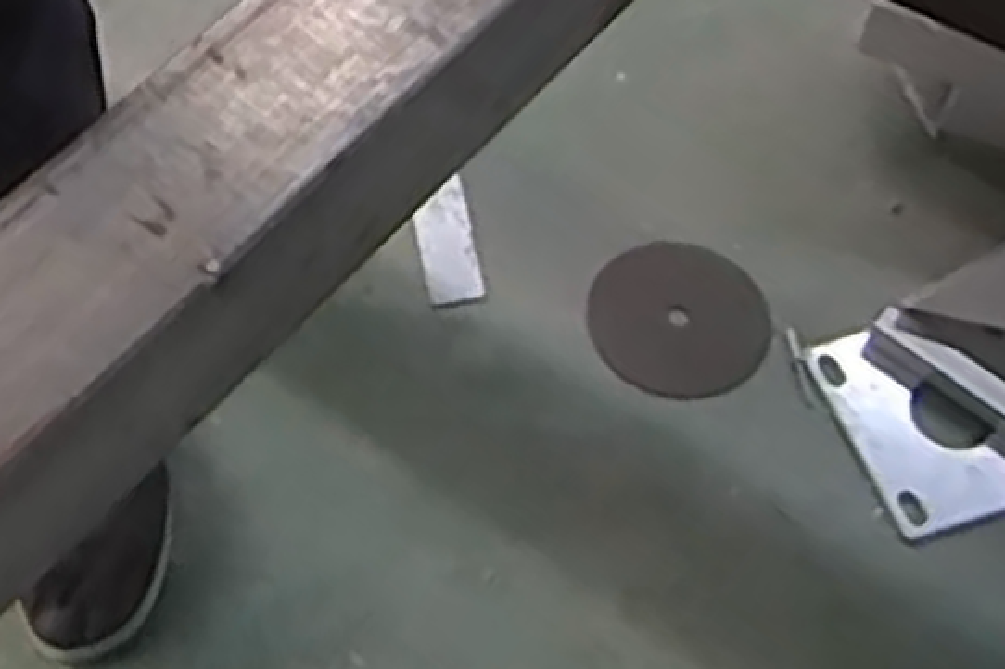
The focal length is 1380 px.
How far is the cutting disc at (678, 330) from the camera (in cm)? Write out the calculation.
Opposite edges: (585, 320), (772, 320)
Actual span ≈ 12.6 cm
Span in the image = 772 - 585 = 187 px
Distance from the camera = focal length * actual span / span in the image = 1380 * 12.6 / 187 = 93.0 cm
